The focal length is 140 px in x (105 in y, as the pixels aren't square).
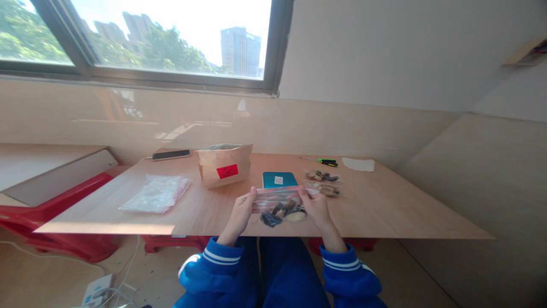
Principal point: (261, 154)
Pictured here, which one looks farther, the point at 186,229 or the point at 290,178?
the point at 290,178

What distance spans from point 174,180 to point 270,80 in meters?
0.639

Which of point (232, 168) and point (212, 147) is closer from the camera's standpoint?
point (212, 147)

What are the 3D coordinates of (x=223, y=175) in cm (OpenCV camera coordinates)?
(-12.7, 9.4, 46.1)

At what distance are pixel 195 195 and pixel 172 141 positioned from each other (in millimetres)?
586

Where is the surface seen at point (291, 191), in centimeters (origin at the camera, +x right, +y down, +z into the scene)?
(7.4, 11.8, 33.3)

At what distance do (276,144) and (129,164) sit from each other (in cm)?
86.9

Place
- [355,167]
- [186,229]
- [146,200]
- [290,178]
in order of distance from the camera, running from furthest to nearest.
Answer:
[355,167] → [290,178] → [146,200] → [186,229]

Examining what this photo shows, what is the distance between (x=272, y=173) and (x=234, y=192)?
0.178 metres

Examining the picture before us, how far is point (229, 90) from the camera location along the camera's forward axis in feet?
1.893

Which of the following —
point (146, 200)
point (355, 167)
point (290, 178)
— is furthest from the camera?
point (355, 167)

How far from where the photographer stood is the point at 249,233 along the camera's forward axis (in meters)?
0.362

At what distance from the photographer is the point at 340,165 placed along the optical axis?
0.697m

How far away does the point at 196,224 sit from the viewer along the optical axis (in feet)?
1.216

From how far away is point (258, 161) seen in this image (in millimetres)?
720

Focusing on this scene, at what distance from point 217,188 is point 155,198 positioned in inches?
7.43

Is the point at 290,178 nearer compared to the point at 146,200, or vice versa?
the point at 146,200

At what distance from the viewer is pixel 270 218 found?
29.7 cm

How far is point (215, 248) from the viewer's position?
0.247 m

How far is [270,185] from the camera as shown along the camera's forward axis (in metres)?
0.506

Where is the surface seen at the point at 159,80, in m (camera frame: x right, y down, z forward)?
(-0.415, -0.406, 0.559)

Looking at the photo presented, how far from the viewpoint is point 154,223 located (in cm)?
36.5

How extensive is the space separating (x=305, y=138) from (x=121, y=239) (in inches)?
48.30
